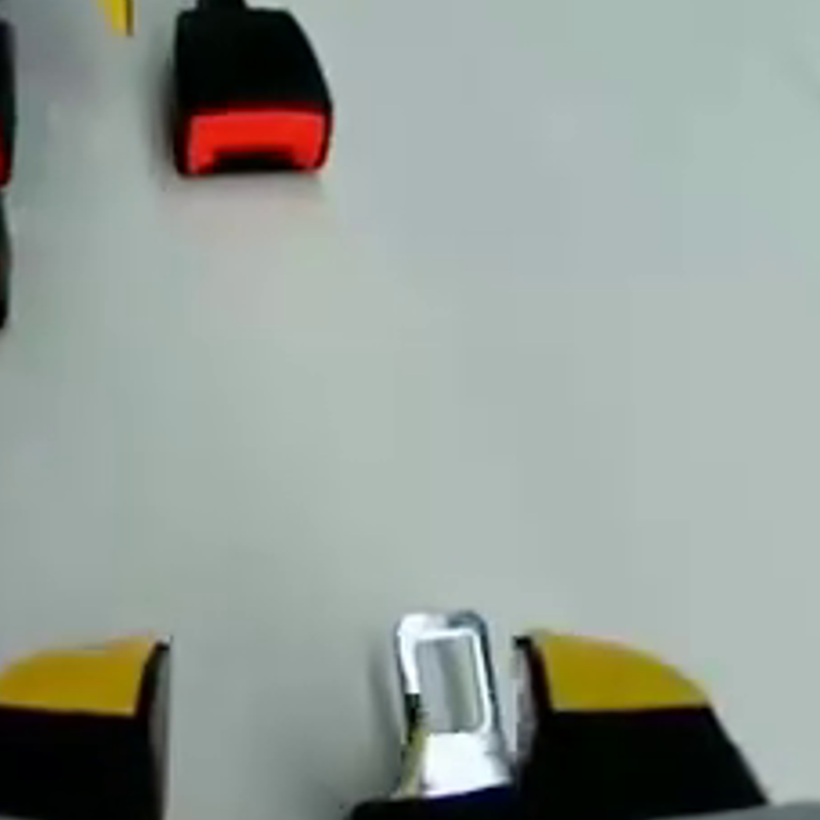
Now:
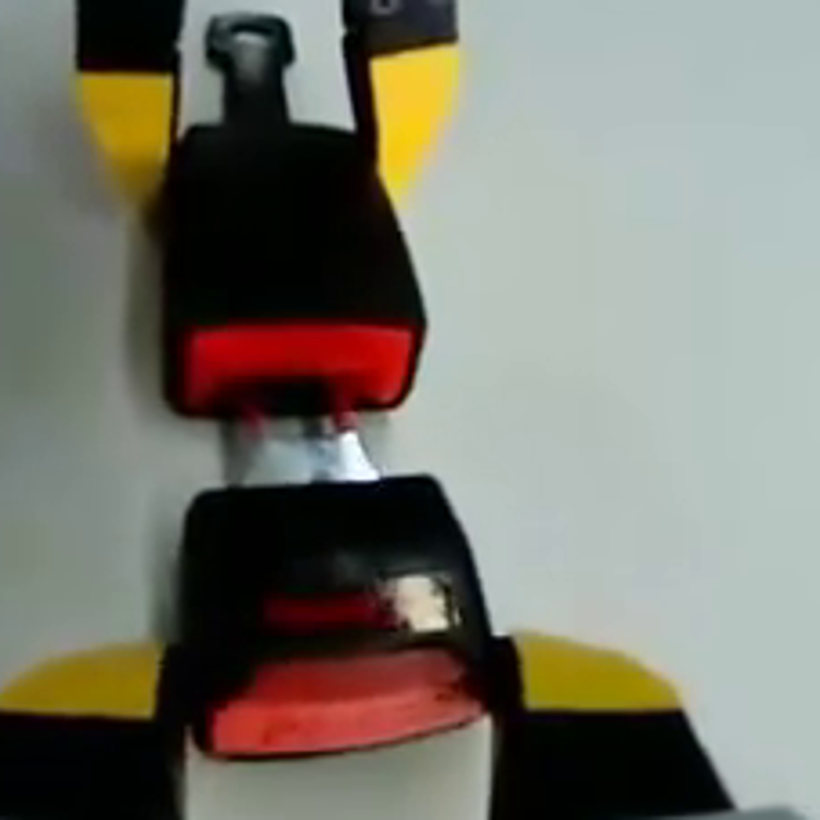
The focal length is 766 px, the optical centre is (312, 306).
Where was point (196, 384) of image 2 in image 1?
[194, 154]
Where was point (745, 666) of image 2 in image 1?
[596, 332]
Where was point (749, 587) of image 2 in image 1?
[593, 283]
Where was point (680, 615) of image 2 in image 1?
[540, 295]
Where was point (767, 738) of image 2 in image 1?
[621, 381]
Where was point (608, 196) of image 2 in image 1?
[476, 52]
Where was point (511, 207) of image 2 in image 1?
[402, 59]
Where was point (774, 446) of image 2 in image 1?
[608, 202]
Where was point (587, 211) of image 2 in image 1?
[459, 61]
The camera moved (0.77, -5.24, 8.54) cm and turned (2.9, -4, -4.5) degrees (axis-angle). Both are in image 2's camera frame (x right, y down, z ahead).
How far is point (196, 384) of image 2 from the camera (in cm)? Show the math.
In image 1: (194, 154)
Lens distortion: small
With the camera's turn undone = (194, 154) rotated by (-2.9, 4, 4.5) degrees = (260, 188)
Disparity in y = 188 - 384 = -196 px
Pixels from centre = 188 - 306 = -118 px
Depth = (focal length * move down - pixels from centre * move ahead) / disparity = (766 * (-5.24) - (-118) * 8.54) / (-196) = (-4013.84 - (-1007.72)) / (-196) = -3006.12 / (-196) = 15.3 cm
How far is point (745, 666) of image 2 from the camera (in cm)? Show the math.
In image 1: (596, 332)
Lens distortion: too large to triangulate
Depth ~ 13.5 cm
